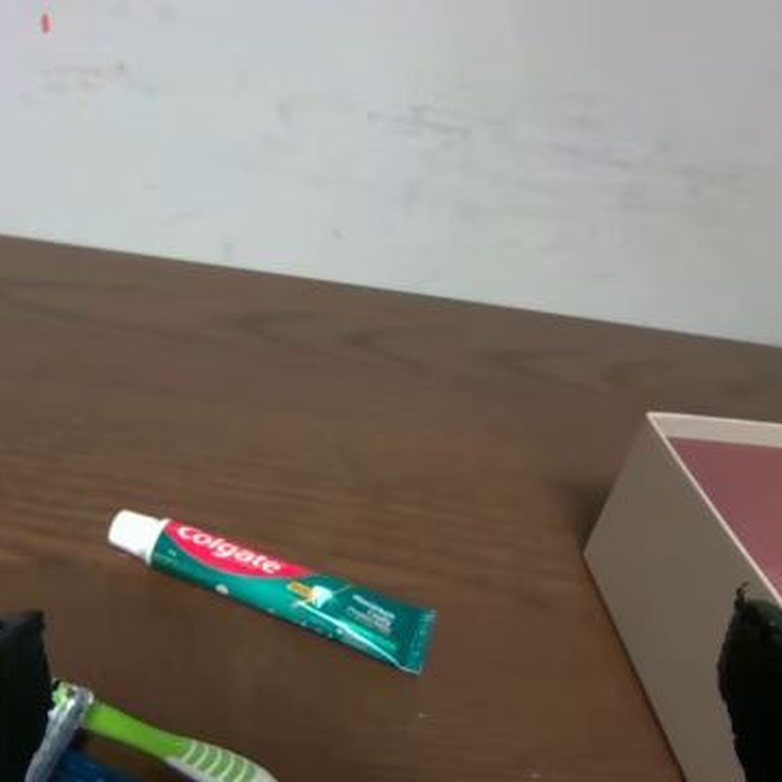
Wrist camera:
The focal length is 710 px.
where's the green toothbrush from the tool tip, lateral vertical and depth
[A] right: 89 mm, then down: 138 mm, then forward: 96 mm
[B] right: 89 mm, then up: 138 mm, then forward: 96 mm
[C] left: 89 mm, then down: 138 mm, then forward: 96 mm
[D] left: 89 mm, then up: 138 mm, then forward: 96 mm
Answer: [C] left: 89 mm, then down: 138 mm, then forward: 96 mm
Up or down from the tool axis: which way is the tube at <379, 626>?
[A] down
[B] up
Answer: [A] down
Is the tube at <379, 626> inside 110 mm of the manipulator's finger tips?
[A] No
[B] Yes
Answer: [A] No
